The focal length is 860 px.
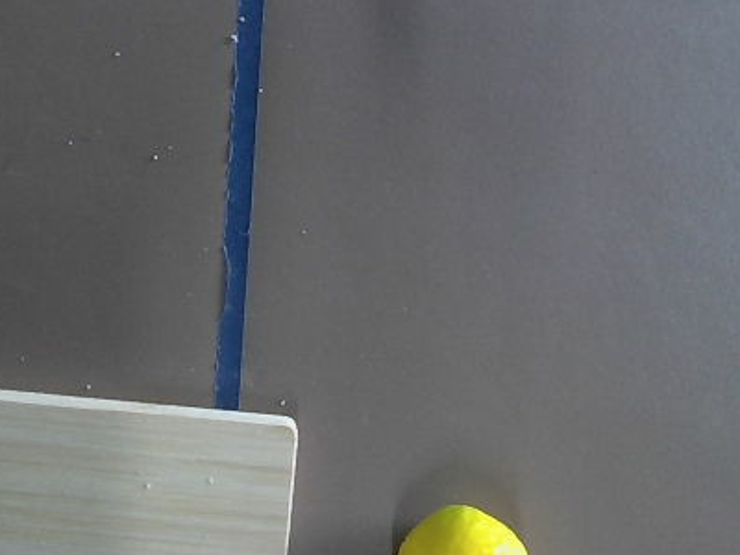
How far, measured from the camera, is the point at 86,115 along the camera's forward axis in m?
0.332

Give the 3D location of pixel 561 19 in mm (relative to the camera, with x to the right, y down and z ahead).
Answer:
(76, -103, 347)

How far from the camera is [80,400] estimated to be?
329mm

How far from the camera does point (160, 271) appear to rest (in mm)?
337

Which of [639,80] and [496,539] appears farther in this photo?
[639,80]

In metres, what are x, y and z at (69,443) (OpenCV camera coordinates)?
(-0.116, 0.064, 0.325)

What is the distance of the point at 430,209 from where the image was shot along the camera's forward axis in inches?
13.64

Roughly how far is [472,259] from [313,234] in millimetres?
65

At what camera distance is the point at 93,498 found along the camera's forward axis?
0.327 meters

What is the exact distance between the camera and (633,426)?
35.9cm

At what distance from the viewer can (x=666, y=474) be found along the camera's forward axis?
1.185 feet

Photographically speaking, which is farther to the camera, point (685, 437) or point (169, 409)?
point (685, 437)

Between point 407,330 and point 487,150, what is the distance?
79mm

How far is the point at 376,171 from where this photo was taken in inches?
13.52

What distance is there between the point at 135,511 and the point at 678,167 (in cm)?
25.5

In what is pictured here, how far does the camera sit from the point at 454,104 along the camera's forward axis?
345 millimetres

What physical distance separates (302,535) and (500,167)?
0.554ft

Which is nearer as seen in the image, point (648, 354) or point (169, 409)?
point (169, 409)

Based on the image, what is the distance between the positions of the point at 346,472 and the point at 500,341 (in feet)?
0.268

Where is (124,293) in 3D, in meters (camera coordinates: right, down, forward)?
(-0.098, 0.006, 0.337)

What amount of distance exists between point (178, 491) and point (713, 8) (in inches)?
11.29
